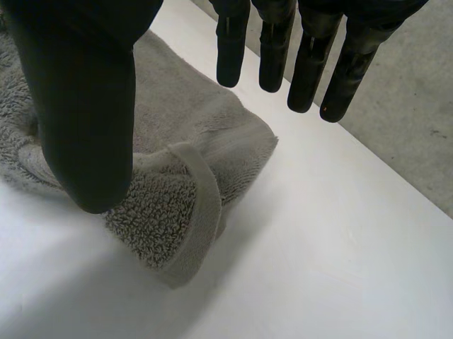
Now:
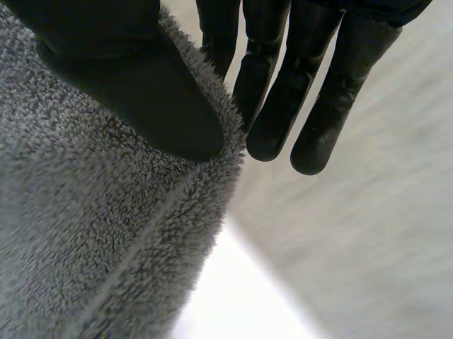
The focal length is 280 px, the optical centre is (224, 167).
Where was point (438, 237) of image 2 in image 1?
out of view
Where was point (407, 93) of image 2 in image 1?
out of view
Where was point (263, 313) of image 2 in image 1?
[314, 127]
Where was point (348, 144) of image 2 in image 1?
out of view
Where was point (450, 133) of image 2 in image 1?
out of view
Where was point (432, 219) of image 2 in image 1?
out of view
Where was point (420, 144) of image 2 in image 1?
out of view
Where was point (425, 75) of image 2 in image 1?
out of view
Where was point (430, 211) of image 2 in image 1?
out of view
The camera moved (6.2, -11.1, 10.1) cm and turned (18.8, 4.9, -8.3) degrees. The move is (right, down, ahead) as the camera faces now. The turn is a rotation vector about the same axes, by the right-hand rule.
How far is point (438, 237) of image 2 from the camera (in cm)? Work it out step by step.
Same point in image 1: out of view, so can't triangulate
Depth ≈ 44.9 cm
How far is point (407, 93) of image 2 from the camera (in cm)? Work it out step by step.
Same point in image 1: out of view, so can't triangulate
Depth ≈ 48.1 cm
